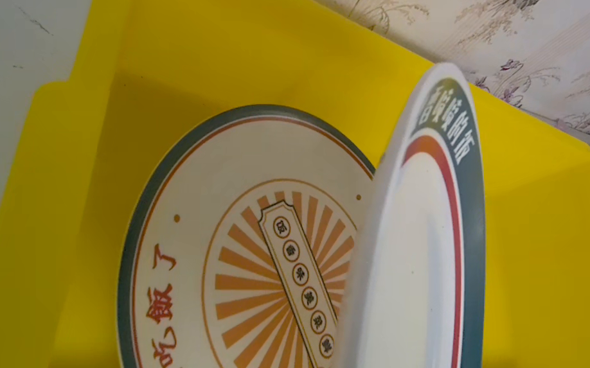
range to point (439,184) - 17.6 cm.
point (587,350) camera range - 30.4 cm.
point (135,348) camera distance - 17.0 cm.
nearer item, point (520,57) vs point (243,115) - Point (243,115).
